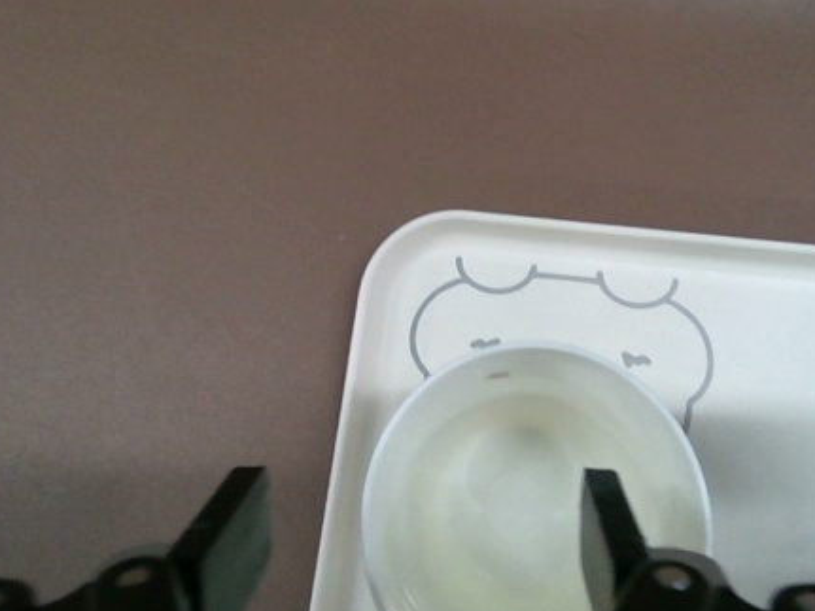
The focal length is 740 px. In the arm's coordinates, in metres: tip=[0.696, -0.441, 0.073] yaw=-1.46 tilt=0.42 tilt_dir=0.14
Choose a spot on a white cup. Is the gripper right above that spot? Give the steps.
White cup: pixel (477, 462)
Going straight down, the gripper lands at: (425, 524)
Gap right in the image ≈ 0.012 m
Gap up in the image ≈ 0.015 m
Image right, in the arm's axes = (cos(yaw), sin(yaw)) = (cos(-1.46), sin(-1.46)) = (0.111, -0.994)
Image up, in the arm's axes = (-sin(yaw), cos(yaw)) = (0.994, 0.111)
Move = gap right × image right + gap up × image up = 0.012 × (0.111, -0.994) + 0.015 × (0.994, 0.111) = (0.016, -0.010) m
New position = tip + move = (0.696, -0.441) + (0.016, -0.010) = (0.712, -0.451) m
Distance to move = √(0.016² + (-0.010)²) = 0.019 m
Lined up (within 0.02 m)? 0.019 < 0.02, so yes
